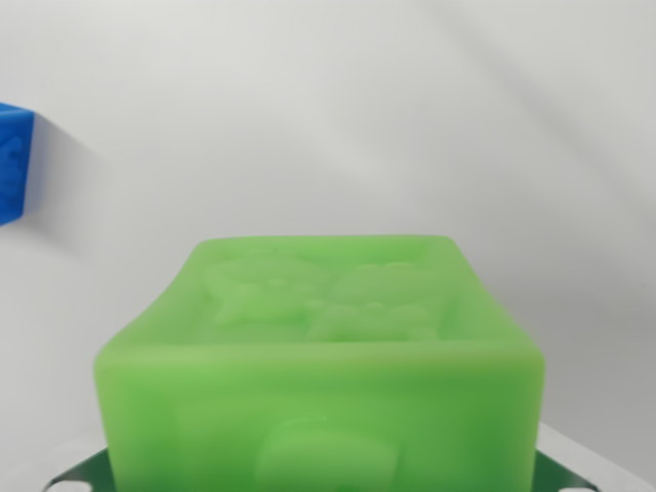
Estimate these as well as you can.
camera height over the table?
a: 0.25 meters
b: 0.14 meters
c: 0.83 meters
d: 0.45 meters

a

